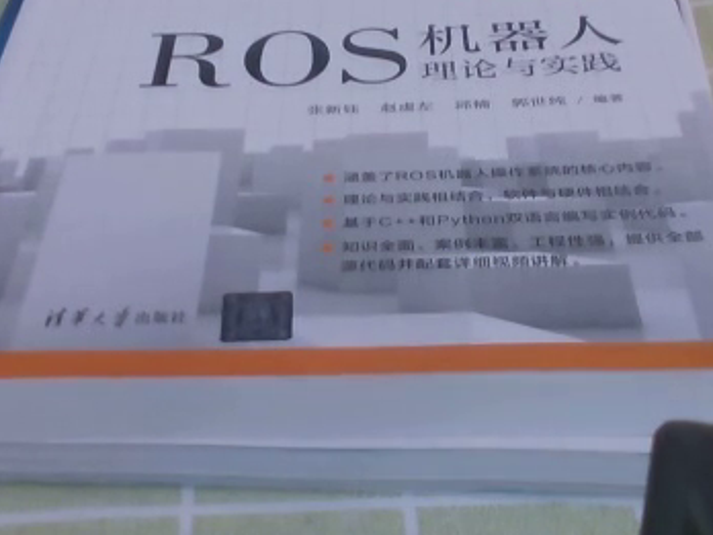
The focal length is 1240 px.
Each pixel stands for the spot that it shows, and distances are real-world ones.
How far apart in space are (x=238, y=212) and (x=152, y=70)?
0.073 m

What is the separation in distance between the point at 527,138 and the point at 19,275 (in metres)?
0.126

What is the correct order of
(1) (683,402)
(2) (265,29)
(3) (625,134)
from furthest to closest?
(2) (265,29) > (3) (625,134) > (1) (683,402)

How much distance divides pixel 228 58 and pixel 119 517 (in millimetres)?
135

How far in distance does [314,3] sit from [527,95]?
0.079m

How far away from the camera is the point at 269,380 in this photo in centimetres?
25.7

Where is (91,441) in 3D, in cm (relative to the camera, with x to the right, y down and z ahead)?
(-5.8, 3.8, 27.0)

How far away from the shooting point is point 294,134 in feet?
1.032

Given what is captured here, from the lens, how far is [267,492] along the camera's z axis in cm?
27.5

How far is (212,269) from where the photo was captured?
281 millimetres

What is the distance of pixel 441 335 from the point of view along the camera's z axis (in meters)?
0.258

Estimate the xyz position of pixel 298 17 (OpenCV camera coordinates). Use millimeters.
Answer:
(-17, -72, 357)

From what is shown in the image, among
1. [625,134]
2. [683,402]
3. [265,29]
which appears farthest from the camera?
[265,29]

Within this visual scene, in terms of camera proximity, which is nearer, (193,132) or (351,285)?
(351,285)

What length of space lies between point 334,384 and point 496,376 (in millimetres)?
33

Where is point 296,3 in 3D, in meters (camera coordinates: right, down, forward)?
(-0.018, -0.078, 0.364)

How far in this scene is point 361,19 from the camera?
0.354 m

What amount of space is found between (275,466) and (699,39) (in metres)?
0.196

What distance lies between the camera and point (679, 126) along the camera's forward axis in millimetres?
303

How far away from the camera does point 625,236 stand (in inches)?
10.80

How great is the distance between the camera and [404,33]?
0.346m
